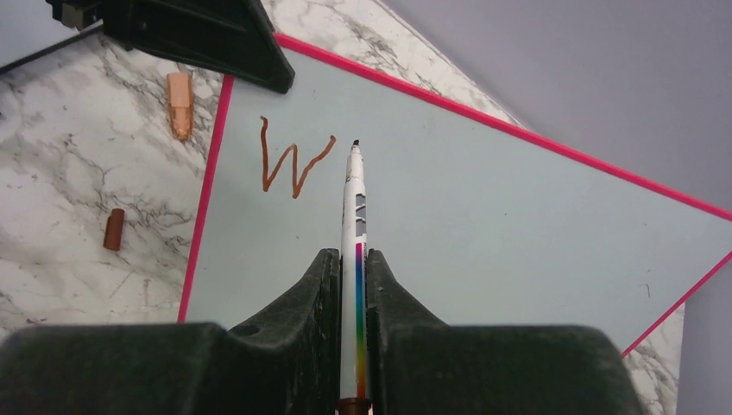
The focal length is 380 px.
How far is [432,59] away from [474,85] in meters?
0.087

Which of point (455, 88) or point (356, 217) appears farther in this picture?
point (455, 88)

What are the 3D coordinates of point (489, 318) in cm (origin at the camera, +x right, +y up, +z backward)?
(10.7, -9.6, -32.9)

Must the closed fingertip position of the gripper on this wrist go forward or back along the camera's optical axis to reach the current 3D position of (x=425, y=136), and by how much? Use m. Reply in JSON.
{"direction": "forward", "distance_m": 0.086}

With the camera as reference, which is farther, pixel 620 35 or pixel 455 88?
pixel 455 88

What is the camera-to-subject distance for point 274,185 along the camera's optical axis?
24.3cm

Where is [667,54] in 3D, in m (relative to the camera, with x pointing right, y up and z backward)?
(0.400, 0.208, -0.494)

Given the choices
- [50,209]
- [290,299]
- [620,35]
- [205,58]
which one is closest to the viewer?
[290,299]

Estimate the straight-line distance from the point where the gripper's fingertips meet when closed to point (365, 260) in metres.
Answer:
0.010

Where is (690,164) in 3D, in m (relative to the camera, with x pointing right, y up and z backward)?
(0.506, 0.071, -0.579)

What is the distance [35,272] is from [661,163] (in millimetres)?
831

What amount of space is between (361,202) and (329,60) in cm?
9.4

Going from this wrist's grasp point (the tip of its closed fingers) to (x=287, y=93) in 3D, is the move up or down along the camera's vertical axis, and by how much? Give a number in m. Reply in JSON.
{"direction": "up", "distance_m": 0.085}

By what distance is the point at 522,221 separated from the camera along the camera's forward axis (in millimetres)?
277

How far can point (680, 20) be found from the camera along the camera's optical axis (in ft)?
1.516

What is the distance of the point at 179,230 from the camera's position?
0.389 meters

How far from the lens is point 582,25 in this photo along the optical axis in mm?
520

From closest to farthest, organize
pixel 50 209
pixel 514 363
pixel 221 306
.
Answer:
pixel 514 363
pixel 221 306
pixel 50 209

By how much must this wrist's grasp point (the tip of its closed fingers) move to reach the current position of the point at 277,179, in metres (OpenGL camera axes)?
(-0.053, 0.039, -0.092)

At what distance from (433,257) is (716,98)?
1.669 ft

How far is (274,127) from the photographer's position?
22.3 cm

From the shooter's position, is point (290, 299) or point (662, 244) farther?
point (662, 244)

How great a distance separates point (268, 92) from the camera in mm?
212

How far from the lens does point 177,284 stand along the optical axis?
1.216 feet

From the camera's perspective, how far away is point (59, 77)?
39.9 cm

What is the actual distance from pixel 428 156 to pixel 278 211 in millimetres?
107

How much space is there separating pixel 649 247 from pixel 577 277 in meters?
0.062
